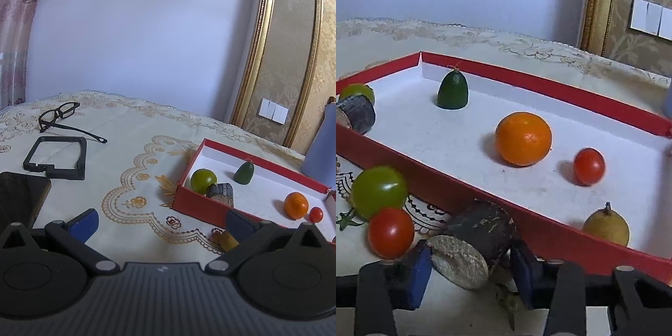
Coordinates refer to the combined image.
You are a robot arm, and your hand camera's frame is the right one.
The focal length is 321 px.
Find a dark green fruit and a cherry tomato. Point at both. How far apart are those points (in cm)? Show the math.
Dark green fruit: at (452, 91), depth ≈ 30.6 cm
Cherry tomato: at (588, 166), depth ≈ 21.8 cm
Difference across the image ≈ 12.6 cm
Depth difference = 30.6 - 21.8 = 8.8 cm
Distance = √(difference across the image² + depth difference²) = √(12.6² + 8.8²) = 15.4 cm
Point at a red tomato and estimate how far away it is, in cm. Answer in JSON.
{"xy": [390, 232], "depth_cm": 15.7}
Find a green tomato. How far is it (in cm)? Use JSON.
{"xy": [379, 190], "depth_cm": 17.8}
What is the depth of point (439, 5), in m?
0.942
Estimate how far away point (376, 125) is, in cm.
28.6
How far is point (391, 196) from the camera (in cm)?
17.9
